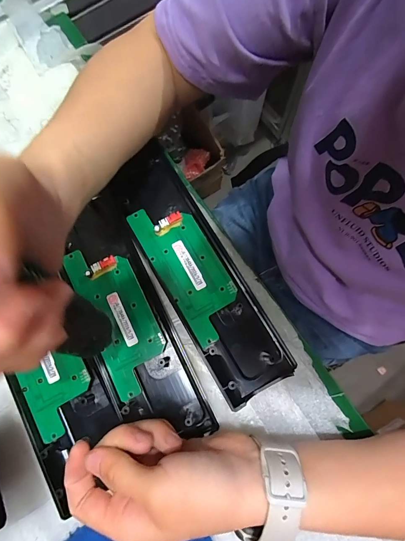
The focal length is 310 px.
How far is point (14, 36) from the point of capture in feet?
1.130

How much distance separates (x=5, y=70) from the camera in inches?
13.27

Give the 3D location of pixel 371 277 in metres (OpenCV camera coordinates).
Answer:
(0.163, 0.007, 0.295)

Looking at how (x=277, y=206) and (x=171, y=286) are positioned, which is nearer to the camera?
(x=171, y=286)

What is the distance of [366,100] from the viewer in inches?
8.47

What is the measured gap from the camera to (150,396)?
0.260 meters

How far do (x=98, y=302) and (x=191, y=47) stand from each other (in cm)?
22.6

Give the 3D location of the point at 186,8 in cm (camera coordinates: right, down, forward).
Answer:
(-1.3, -20.4, 24.4)

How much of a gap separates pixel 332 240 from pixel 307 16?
0.187 m

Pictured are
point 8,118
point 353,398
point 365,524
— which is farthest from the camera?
point 353,398

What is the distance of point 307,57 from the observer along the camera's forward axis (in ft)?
0.883

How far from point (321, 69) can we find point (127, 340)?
26.5 cm

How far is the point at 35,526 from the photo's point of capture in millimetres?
243

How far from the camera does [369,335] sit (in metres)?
0.413

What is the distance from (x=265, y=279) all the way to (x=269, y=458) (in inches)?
11.25

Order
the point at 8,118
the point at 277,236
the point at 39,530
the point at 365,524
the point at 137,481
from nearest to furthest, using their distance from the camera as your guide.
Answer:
the point at 137,481 → the point at 365,524 → the point at 39,530 → the point at 8,118 → the point at 277,236

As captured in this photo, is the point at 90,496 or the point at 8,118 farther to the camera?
the point at 8,118

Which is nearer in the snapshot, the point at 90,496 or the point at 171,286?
the point at 90,496

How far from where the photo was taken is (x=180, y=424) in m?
0.256

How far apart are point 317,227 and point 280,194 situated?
117mm

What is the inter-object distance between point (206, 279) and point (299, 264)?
16.6 centimetres

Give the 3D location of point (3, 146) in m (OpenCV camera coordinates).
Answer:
(-0.204, -0.127, 0.316)

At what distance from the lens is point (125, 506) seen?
6.90 inches
